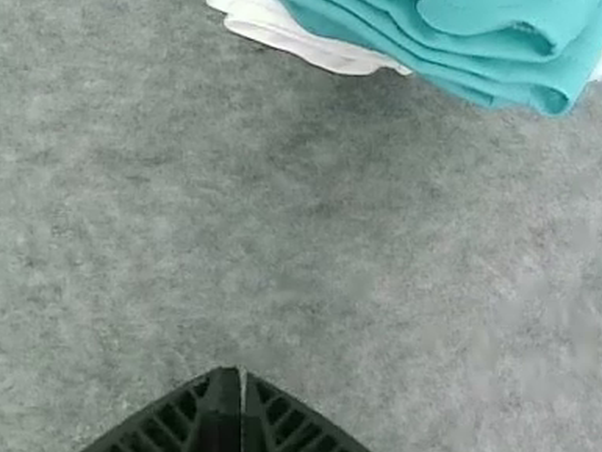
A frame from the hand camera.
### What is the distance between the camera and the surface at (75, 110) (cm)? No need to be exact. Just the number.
25

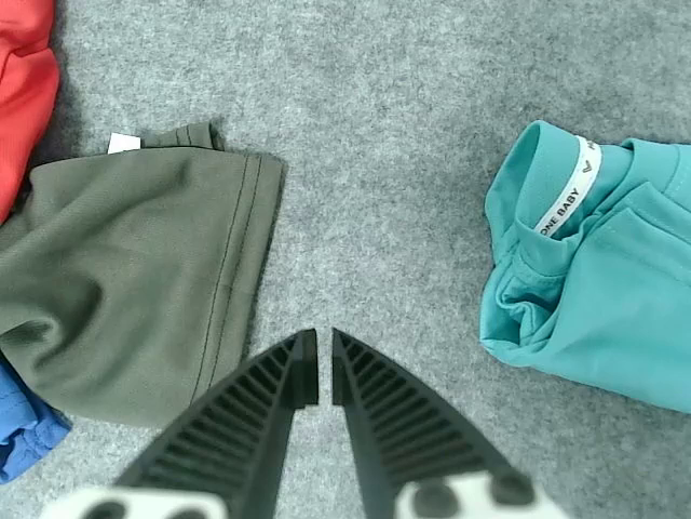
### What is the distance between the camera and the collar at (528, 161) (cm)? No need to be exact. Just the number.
22

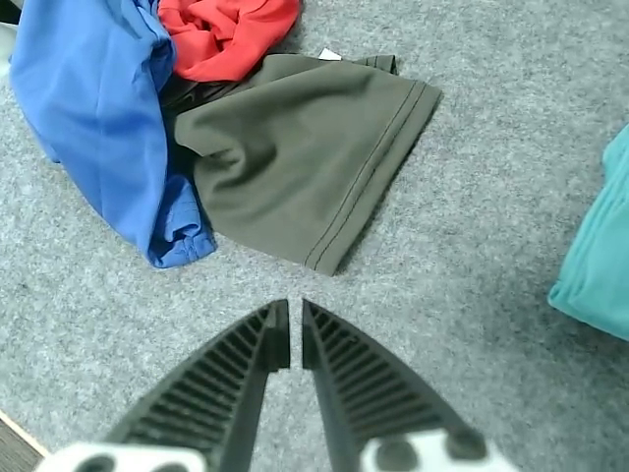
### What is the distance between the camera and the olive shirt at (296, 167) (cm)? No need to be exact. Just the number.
29

